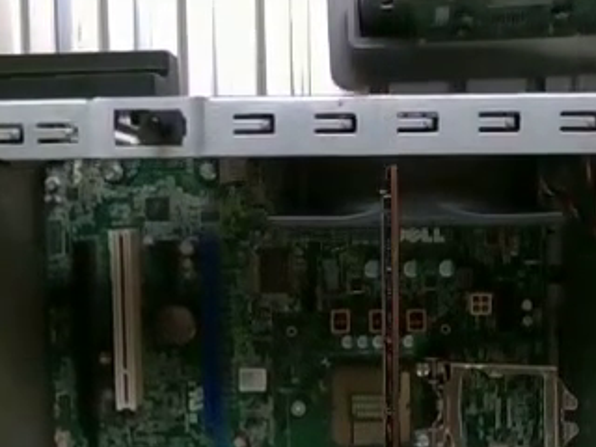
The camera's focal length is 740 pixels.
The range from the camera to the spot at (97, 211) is 36.6 centimeters.
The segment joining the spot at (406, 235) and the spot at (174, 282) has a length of 11.5 centimeters.
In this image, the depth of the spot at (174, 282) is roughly 36.2 centimeters.
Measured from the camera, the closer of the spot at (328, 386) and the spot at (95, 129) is the spot at (95, 129).
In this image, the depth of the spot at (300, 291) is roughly 36.0 centimeters.
